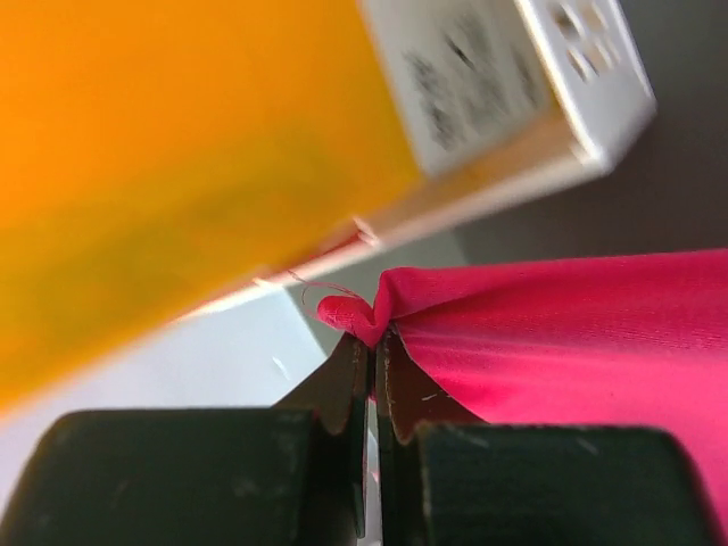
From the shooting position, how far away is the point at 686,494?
0.03 m

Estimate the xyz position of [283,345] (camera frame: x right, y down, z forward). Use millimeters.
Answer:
(-82, 68, 424)

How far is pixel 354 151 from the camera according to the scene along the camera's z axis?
0.12m

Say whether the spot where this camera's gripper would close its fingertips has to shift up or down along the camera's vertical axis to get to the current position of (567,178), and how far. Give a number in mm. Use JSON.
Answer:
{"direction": "up", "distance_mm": 46}

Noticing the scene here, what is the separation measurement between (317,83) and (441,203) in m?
0.06

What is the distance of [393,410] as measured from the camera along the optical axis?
0.08 metres

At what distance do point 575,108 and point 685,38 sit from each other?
87 mm

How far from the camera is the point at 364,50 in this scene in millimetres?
117

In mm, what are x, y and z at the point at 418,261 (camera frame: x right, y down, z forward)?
(30, -8, 278)

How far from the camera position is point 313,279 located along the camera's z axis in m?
0.35

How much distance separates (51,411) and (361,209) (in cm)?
30.1

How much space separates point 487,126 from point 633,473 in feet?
0.42

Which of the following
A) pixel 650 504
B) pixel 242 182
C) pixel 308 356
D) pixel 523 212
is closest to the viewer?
pixel 650 504

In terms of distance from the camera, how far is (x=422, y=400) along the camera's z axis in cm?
8.1

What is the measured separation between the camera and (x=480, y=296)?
5.19 inches

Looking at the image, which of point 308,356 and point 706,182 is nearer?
point 706,182

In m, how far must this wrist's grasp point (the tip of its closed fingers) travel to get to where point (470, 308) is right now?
0.04

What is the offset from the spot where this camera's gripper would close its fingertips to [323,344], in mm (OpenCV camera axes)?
(-40, 41, 231)

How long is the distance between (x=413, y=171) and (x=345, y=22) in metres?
0.04

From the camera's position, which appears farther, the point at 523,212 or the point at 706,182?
the point at 523,212

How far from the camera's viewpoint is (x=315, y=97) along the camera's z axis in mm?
112

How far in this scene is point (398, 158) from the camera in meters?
0.13

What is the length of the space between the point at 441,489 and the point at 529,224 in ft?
0.70

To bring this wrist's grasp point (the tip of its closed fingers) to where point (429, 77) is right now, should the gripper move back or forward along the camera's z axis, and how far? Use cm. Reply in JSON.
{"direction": "back", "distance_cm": 2.0}

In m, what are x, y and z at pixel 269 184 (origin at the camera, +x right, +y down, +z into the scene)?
(-0.026, -0.023, 0.112)

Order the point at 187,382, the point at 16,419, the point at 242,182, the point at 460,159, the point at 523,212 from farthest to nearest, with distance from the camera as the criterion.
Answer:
the point at 187,382
the point at 16,419
the point at 523,212
the point at 460,159
the point at 242,182

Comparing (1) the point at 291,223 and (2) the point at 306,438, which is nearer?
(2) the point at 306,438
